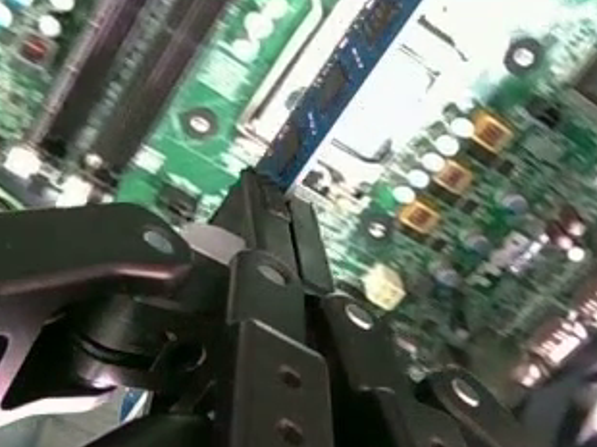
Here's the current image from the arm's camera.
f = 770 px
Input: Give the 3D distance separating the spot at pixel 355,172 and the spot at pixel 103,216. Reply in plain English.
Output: 160 mm
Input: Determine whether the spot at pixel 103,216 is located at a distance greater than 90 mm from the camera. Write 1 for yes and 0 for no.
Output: 1
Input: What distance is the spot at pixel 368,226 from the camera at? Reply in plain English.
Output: Roughly 283 mm from the viewpoint.
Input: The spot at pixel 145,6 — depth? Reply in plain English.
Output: The depth is 233 mm.
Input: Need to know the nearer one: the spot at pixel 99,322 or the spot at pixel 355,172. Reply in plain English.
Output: Closer: the spot at pixel 99,322
